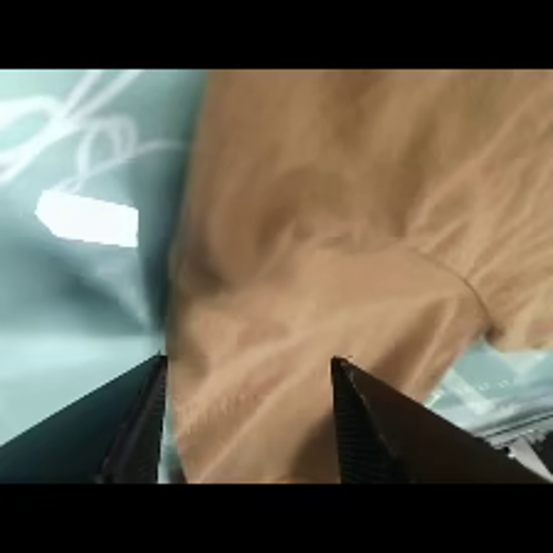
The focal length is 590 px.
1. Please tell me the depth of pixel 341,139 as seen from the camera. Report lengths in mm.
Maybe 149 mm.
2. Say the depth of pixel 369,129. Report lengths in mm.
The camera is 151 mm from pixel 369,129.
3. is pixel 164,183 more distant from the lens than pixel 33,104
Yes
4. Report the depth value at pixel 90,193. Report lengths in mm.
Somewhere near 128 mm.
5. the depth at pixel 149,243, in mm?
About 148 mm from the camera.
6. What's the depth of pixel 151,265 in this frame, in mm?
Somewhere near 155 mm.
